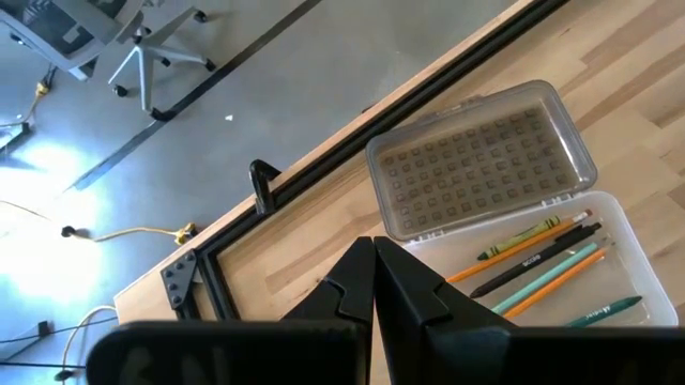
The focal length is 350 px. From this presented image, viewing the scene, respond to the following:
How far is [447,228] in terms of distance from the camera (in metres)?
0.399

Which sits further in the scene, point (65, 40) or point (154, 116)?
point (154, 116)

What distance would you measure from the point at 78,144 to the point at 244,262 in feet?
7.201

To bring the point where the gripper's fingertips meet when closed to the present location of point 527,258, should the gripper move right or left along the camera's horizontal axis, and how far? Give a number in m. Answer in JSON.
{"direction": "right", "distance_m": 0.182}

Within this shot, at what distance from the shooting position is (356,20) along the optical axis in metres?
1.614

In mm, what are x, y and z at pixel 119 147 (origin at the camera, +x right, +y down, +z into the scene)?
(-1270, -273, 1934)

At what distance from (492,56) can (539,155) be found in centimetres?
14.8

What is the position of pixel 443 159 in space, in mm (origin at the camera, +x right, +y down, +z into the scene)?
(120, -43, 422)

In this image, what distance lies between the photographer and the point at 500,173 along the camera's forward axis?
395 millimetres

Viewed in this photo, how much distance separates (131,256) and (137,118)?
2.611 feet

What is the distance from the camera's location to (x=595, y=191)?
1.170 feet

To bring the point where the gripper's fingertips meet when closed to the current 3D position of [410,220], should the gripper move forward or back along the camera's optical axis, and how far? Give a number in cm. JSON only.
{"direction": "forward", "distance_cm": 30.6}

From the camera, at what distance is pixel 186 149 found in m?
1.746

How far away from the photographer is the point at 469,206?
397mm

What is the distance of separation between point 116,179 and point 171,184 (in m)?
0.417

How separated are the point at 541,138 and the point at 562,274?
0.496 ft

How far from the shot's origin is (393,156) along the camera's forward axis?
1.461 feet

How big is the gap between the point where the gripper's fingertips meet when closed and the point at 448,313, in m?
0.049

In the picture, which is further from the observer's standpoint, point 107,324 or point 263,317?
point 107,324

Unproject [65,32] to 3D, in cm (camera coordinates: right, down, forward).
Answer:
(-116.4, -67.9, 143.0)

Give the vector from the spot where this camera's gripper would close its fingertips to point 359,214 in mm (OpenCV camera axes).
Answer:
(8, 5, 333)

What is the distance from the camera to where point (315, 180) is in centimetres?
47.4

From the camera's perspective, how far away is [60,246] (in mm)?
1863

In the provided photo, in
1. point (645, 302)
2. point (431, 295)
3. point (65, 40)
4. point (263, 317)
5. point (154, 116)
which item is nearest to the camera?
point (431, 295)

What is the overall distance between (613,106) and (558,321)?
24.2 centimetres

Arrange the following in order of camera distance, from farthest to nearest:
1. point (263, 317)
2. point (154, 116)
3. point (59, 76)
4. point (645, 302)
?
point (59, 76), point (154, 116), point (263, 317), point (645, 302)
